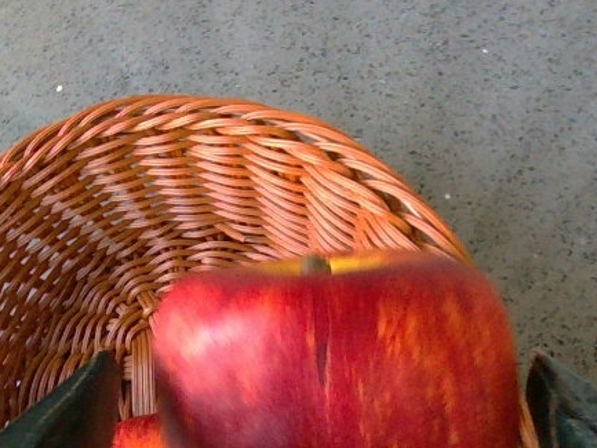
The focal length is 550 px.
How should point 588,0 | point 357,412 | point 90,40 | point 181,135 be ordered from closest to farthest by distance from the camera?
point 357,412, point 181,135, point 588,0, point 90,40

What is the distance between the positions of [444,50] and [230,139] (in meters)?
0.14

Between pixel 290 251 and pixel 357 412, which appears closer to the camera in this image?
pixel 357 412

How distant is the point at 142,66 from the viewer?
31.2 centimetres

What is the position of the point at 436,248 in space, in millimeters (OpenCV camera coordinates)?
(41, 8, 165)

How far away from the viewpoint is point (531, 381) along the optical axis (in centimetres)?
10.3

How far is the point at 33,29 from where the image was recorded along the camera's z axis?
339 millimetres

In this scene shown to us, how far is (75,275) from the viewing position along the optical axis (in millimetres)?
239

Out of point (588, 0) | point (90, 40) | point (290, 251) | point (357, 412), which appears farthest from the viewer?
point (90, 40)

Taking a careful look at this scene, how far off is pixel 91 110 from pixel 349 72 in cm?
13.6

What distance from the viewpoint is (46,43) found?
1.089ft

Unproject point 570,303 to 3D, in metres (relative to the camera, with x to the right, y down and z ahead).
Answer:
(0.111, 0.033, 0.228)

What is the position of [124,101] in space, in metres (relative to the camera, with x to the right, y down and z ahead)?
(-0.068, -0.047, 0.212)

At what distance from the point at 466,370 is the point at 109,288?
19.3 cm

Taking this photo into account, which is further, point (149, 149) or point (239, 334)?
point (149, 149)

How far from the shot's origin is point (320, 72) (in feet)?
0.96

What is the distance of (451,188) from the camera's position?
0.26 meters

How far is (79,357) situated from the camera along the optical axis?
229 mm

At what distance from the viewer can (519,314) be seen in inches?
9.01

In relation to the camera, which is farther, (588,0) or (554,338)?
(588,0)

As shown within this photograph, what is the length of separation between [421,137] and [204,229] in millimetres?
112

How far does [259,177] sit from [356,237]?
4.6cm
